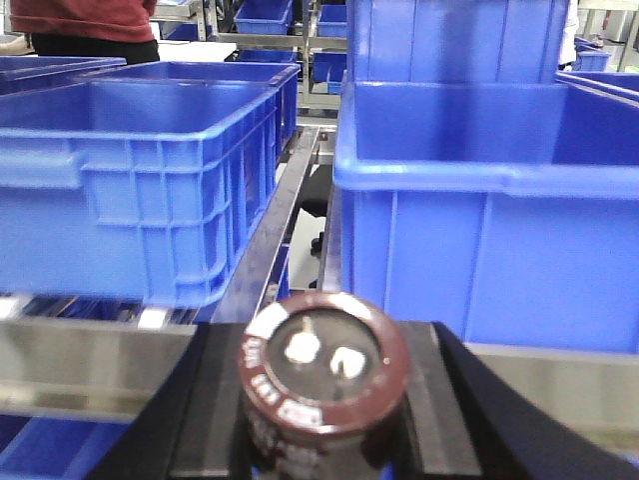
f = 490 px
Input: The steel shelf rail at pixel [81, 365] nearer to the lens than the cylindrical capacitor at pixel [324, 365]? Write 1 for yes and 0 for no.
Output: 0
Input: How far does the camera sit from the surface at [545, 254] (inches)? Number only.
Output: 14.4
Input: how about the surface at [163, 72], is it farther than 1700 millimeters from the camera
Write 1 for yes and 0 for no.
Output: 0
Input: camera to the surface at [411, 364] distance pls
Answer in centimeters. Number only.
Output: 9.6
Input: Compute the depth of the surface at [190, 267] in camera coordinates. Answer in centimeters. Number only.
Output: 44.4
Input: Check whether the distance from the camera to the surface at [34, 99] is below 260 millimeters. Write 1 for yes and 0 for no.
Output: 0
